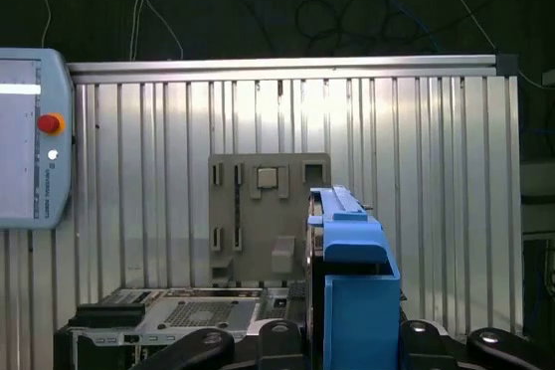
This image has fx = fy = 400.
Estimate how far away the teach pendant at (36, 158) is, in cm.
65.7
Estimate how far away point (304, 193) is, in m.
0.661
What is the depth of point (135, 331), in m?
0.510
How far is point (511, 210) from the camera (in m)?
0.689
